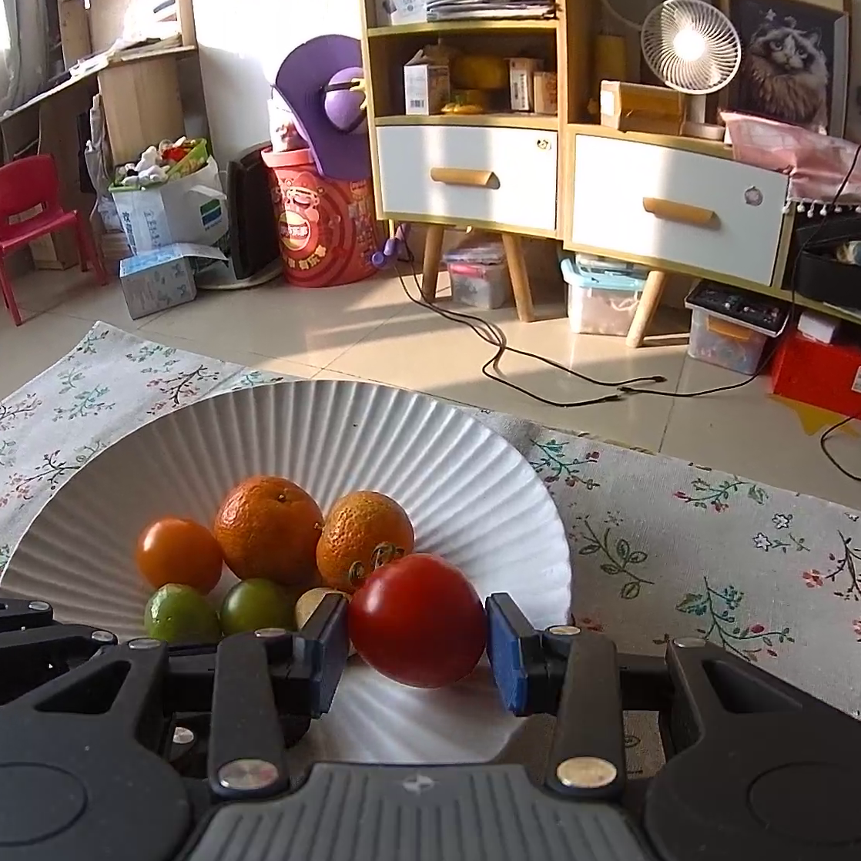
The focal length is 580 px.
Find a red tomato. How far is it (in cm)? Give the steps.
Position in the image: (418, 625)
Endpoints: (366, 579), (475, 665)
Span in pixels = sqrt((475 - 366)^2 + (665 - 579)^2) = 139 px
True span ≈ 3.5 cm
Depth = focal length * true span / span in pixels = 580 * 3.5 / 139 = 14.6 cm
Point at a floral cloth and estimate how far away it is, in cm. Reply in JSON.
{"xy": [738, 574], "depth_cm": 20.7}
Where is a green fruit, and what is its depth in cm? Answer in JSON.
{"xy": [179, 615], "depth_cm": 17.4}
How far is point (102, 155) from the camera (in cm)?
128.8
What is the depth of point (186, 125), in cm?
148.5
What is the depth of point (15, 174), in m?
1.345
